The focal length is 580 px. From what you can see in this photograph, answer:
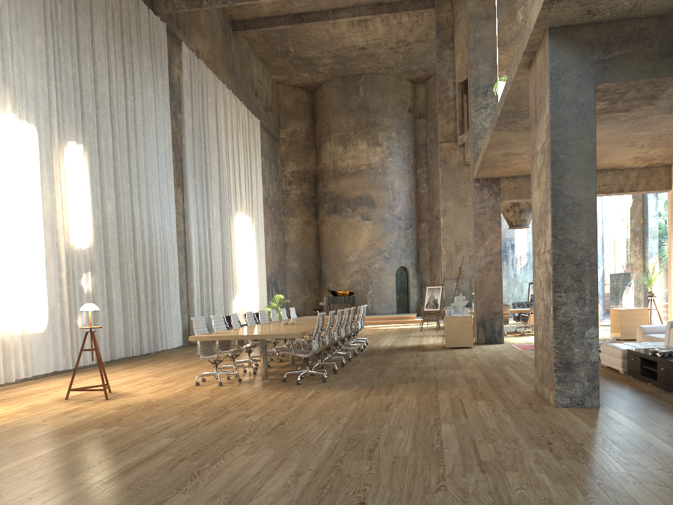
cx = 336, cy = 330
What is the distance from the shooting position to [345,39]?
2322 centimetres

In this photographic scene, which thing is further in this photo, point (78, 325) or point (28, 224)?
point (78, 325)

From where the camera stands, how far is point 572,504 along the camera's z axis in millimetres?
3291

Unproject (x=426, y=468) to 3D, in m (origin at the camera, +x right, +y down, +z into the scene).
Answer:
(0.63, 0.97, 4.08)

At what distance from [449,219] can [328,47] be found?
960 centimetres

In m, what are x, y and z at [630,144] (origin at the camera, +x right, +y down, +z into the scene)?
(5.47, -3.45, 10.74)

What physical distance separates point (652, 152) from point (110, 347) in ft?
38.7

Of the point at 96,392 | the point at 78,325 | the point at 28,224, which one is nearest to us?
the point at 96,392

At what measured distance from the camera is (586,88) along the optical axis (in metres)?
5.78

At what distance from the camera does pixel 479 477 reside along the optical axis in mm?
3848

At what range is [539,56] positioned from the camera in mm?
6269

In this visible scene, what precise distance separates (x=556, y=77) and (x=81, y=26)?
9.96 m

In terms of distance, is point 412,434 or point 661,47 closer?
point 412,434

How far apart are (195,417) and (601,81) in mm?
5395

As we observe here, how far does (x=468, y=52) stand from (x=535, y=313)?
9313mm

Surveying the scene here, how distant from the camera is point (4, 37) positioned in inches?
371

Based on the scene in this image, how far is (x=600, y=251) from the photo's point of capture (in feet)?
92.0

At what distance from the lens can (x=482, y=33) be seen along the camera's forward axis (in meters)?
13.2

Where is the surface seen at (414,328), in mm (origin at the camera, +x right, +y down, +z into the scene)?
(2854, -80, 21167)

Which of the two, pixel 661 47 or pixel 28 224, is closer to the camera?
pixel 661 47

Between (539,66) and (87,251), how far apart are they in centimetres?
895

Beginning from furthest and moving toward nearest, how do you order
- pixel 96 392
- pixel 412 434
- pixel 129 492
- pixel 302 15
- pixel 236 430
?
pixel 302 15 > pixel 96 392 > pixel 236 430 > pixel 412 434 > pixel 129 492

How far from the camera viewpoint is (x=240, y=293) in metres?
20.8
